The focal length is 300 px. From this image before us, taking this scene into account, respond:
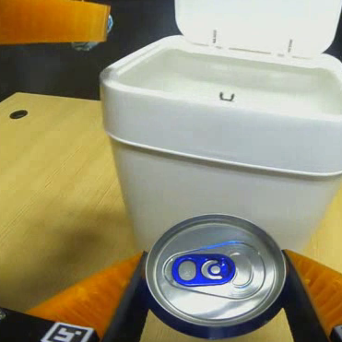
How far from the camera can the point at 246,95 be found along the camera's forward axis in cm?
33.6

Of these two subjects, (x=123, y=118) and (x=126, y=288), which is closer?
(x=126, y=288)

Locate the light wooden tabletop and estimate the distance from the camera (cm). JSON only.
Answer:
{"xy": [5, 197], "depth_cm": 49.1}

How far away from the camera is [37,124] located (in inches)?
27.07

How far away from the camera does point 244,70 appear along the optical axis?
0.304 metres

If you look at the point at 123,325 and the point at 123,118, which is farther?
the point at 123,118

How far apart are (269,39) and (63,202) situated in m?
0.414

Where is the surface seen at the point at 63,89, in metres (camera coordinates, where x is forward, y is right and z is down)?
(0.769, -0.313, -0.248)

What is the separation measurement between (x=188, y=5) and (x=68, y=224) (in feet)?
1.246

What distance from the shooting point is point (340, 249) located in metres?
0.341

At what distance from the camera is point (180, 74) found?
33.7 centimetres

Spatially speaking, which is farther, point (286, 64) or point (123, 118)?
point (286, 64)

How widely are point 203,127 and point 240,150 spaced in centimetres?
2.8

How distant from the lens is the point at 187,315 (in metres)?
0.110

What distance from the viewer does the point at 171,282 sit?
4.76 inches

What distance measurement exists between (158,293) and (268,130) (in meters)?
0.115

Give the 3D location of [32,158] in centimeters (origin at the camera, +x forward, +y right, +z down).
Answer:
(58.6, -29.9, -2.2)

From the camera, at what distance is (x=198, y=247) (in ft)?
0.425
